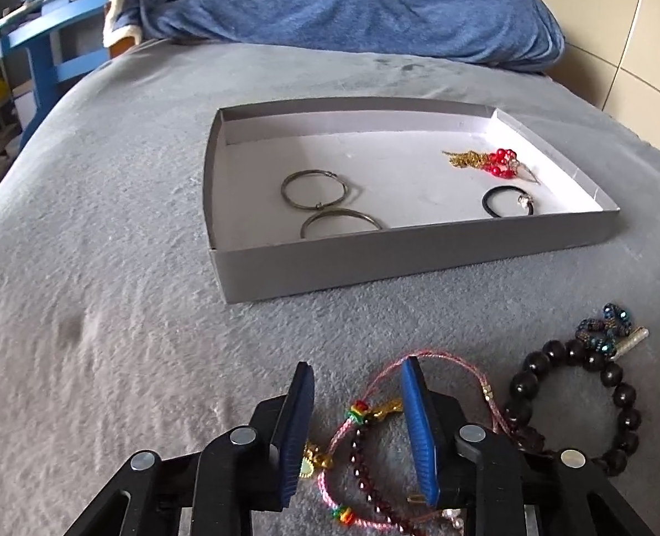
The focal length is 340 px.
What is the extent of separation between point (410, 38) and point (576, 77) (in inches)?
43.73

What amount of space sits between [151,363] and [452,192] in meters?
0.228

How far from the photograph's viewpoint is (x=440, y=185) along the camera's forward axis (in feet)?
0.810

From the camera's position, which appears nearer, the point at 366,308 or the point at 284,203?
the point at 366,308

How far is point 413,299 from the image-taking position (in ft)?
0.554

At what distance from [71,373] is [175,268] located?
0.083 meters

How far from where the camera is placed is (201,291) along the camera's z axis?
16.8 centimetres

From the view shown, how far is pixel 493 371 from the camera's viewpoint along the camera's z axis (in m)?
0.140

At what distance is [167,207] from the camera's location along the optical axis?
216 millimetres

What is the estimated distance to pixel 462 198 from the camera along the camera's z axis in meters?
0.237

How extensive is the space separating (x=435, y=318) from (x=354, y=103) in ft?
0.718

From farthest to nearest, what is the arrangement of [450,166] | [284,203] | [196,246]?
[450,166] → [284,203] → [196,246]

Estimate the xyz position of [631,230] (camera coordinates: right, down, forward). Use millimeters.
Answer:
(303, -44, 243)

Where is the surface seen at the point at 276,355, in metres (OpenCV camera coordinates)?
(-0.024, 0.038, 0.145)

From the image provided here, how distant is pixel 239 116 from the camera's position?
267mm

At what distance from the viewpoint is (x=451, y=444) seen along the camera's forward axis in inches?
2.78

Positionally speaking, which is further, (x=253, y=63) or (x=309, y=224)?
(x=253, y=63)

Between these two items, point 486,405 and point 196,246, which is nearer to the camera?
point 486,405

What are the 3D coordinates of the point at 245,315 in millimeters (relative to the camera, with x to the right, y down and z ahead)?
(-41, 22, 159)

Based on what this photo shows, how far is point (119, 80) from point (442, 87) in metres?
0.549

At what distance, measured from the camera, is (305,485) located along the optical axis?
105 millimetres

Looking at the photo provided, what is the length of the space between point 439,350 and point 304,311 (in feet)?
0.217

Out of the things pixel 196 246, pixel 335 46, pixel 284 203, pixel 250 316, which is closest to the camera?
pixel 250 316
